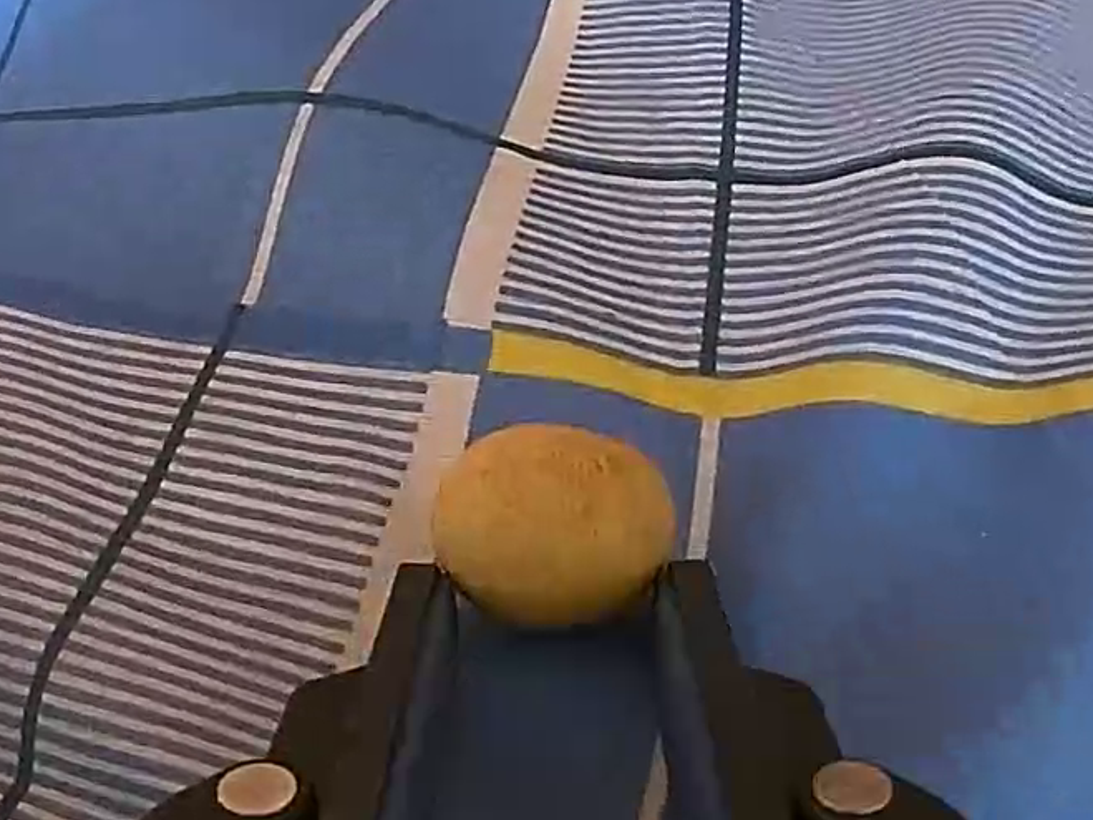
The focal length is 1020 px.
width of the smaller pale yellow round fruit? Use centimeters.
about 2.9 cm
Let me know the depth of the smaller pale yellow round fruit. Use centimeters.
about 11.6 cm
